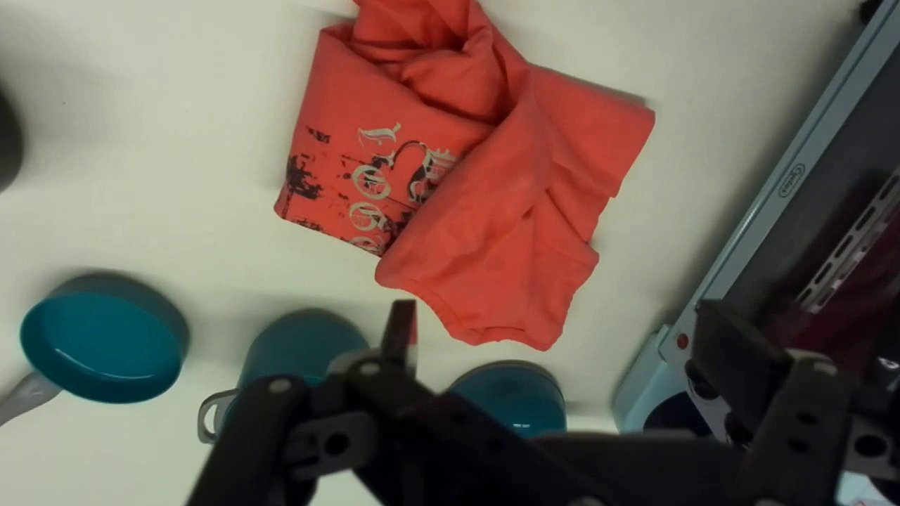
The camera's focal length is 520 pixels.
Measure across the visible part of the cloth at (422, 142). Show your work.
Actual span ≈ 23.8 cm
Endpoints: (310, 73), (590, 247)
Span in pixels = sqrt((590 - 310)^2 + (247 - 73)^2) = 330 px
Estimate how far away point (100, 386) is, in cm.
43.4
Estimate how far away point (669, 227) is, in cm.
43.3
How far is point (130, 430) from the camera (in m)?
0.485
